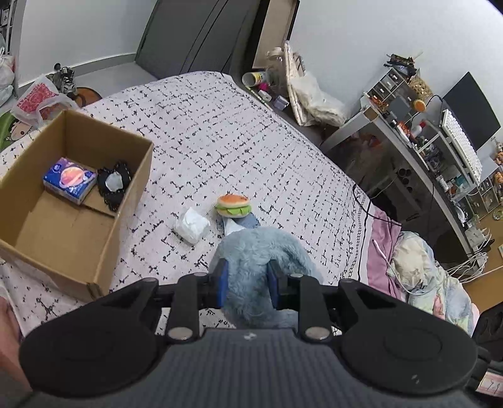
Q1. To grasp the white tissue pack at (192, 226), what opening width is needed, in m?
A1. 0.042 metres

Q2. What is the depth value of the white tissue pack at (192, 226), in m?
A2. 0.318 metres

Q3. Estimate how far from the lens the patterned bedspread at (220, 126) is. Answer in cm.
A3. 52.6 centimetres

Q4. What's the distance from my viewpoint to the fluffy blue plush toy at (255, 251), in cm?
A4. 15.3 centimetres

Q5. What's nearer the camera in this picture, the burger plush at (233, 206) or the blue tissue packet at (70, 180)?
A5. the blue tissue packet

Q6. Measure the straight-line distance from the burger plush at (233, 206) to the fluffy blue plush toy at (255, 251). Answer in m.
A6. 0.199 metres

